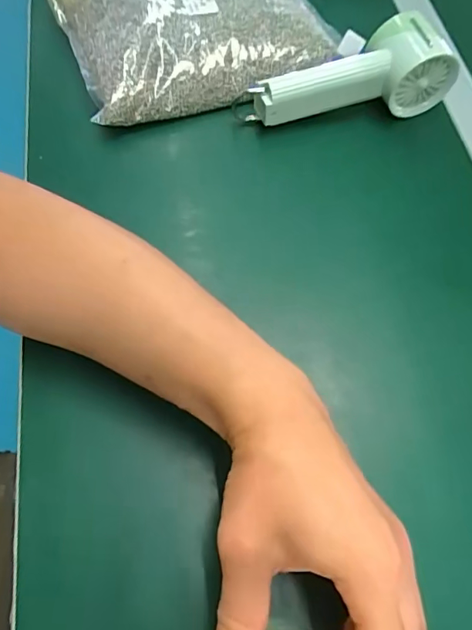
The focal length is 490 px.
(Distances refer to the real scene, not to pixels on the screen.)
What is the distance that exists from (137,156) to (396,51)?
0.825 feet

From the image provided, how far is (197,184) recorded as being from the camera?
513 millimetres

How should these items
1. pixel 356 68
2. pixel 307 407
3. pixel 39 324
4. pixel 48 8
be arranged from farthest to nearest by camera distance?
pixel 48 8
pixel 356 68
pixel 39 324
pixel 307 407

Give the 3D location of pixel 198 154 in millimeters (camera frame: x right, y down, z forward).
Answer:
(-37, -157, 478)

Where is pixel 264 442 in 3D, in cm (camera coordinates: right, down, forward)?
(1.4, 6.2, 23.5)

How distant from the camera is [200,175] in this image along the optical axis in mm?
503

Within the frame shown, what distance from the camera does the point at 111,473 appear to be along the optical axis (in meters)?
0.326

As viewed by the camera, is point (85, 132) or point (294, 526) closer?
point (294, 526)

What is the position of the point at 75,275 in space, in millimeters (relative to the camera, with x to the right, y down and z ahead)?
(-92, -23, 275)

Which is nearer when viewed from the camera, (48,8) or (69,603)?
(69,603)

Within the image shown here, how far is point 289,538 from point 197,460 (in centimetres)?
11.5

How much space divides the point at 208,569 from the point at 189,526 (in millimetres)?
28

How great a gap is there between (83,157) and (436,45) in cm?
34.3

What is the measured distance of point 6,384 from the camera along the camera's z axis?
1.089m

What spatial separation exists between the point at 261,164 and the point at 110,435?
0.302 meters

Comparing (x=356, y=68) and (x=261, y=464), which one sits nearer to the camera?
(x=261, y=464)

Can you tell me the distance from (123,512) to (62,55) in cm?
42.3

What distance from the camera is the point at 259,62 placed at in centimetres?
44.8

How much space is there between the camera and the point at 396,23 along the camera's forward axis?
438 millimetres

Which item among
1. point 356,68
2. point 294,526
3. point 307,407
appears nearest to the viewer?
point 294,526

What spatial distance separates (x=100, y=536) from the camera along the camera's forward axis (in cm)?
31.7

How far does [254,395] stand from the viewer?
245 mm

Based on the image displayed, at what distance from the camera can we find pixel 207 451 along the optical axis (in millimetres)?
314
